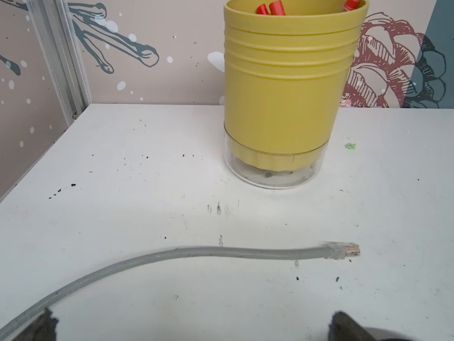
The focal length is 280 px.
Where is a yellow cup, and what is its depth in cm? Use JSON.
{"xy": [289, 56], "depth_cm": 20.8}
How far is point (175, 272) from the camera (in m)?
0.224
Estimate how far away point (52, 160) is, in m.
0.357
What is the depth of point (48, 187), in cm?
31.5
